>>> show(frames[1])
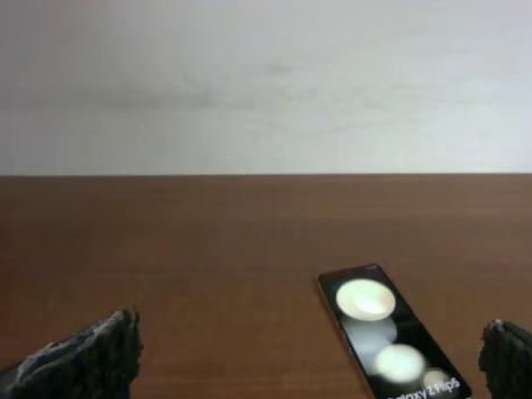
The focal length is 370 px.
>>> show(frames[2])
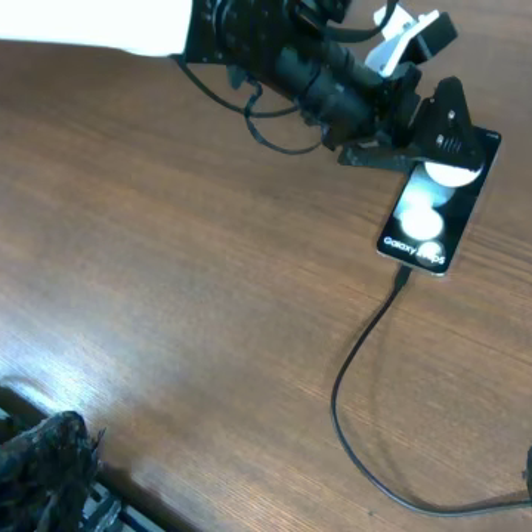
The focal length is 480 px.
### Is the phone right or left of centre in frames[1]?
Right.

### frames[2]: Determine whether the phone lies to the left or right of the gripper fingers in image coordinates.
Right.

